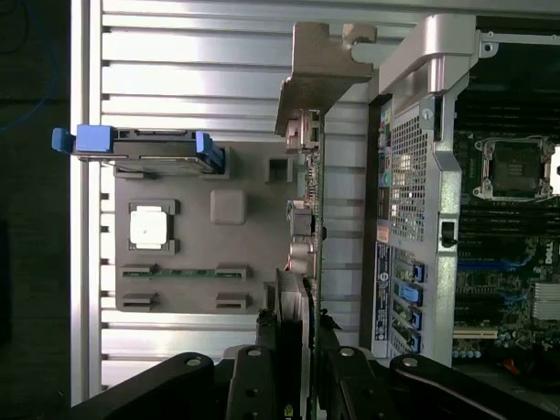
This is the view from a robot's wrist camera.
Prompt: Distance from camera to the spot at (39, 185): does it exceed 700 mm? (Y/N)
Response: Y

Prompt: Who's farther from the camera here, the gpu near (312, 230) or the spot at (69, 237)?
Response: The spot at (69, 237), it's more distant.

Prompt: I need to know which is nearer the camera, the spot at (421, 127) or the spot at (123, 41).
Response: Going with the spot at (421, 127).

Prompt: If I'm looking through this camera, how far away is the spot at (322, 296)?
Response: The spot at (322, 296) sits about 450 mm away.

